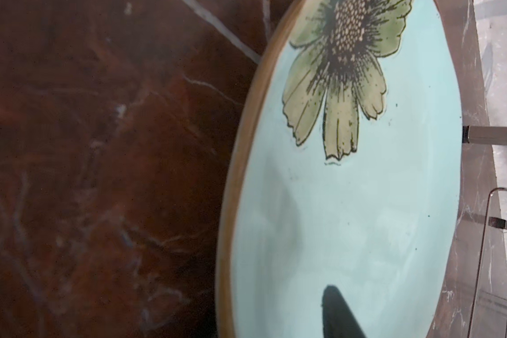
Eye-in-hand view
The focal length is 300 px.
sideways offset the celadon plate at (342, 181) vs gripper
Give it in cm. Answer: 2.8 centimeters right
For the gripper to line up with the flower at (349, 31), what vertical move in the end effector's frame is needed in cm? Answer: 6.8 centimeters up
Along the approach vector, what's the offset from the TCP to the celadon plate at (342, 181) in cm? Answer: 4.6 centimeters
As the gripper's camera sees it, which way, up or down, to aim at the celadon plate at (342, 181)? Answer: up
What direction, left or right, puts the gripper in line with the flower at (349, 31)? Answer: right
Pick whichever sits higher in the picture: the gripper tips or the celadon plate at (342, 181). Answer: the celadon plate at (342, 181)
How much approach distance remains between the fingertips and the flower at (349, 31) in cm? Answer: 6.6 centimeters
